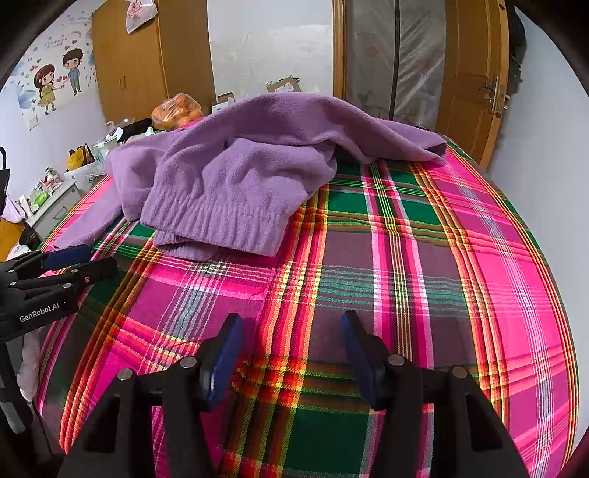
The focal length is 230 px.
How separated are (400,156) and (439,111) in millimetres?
1710

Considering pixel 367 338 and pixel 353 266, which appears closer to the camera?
pixel 367 338

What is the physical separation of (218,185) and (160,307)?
0.09m

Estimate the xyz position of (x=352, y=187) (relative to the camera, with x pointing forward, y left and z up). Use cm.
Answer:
(22.7, -6.4, 7.5)

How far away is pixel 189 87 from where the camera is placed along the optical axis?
1.11 m

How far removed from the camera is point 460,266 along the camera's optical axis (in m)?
0.15

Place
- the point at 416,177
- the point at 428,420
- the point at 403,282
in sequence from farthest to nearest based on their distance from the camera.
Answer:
the point at 416,177 > the point at 403,282 > the point at 428,420

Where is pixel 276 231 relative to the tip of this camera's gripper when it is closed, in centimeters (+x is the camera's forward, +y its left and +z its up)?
(1.0, 1.1, 5.3)

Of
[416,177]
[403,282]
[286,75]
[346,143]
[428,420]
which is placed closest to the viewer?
[428,420]

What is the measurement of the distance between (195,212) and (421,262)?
0.546ft

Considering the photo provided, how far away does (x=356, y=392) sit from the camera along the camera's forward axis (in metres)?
0.10

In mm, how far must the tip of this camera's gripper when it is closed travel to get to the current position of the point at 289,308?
9

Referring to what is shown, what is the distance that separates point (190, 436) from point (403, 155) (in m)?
0.32

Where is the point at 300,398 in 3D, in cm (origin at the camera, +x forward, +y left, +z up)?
(10.0, -0.4, -7.1)

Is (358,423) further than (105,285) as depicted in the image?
No

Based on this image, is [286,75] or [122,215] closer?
[122,215]

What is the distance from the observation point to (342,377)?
0.11 meters

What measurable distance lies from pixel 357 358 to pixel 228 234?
96 mm

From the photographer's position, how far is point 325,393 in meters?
0.10

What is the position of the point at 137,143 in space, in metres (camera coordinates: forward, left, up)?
(0.245, 0.227, 0.168)

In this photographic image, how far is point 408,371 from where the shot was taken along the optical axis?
0.07 m

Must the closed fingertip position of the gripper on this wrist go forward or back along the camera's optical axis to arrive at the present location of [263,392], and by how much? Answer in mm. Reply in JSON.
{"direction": "back", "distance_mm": 27}

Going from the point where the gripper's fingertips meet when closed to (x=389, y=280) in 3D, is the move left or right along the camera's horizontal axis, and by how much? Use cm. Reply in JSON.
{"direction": "right", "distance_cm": 6.6}

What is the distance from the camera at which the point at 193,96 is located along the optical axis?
1.18 m

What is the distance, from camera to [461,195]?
0.756ft

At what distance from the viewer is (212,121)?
13.5cm

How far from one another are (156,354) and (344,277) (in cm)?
13.2
